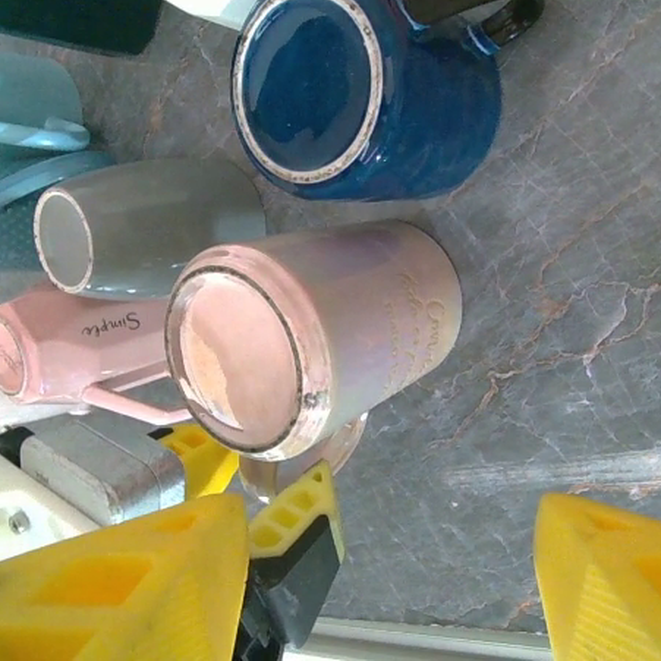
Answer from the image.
1. A time-of-flight sensor at the camera times light round trips. Which gives the longer round trip: the dark blue glazed mug at (365,90) or the small pink ceramic mug at (56,346)?
The small pink ceramic mug
2. Starting at the camera, which would the arm touch after the longer straight move, the dark blue glazed mug at (365,90) or the small pink ceramic mug at (56,346)?
The small pink ceramic mug
3. Does a push to the right in the image carry the dark blue glazed mug at (365,90) away from or toward the small pink ceramic mug at (56,346)?
Away from
4. To tow the small pink ceramic mug at (56,346) toward the nearer side edge of the picture, do you pull it right?
No
